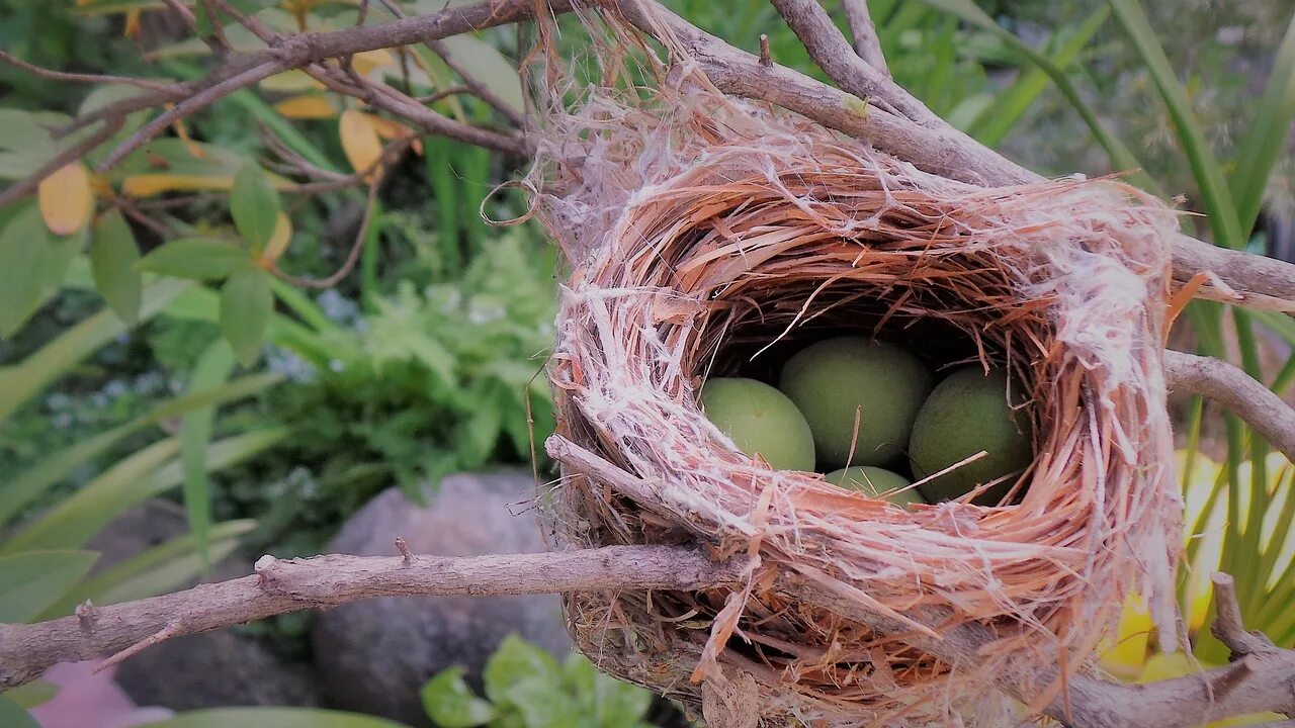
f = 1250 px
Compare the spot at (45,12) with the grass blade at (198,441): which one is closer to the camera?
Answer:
grass blade at (198,441)
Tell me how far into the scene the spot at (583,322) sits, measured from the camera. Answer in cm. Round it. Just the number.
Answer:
19
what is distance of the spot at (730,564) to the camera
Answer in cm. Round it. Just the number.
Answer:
17
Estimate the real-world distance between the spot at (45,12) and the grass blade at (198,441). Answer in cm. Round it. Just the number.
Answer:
22
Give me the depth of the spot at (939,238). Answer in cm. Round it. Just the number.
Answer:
21
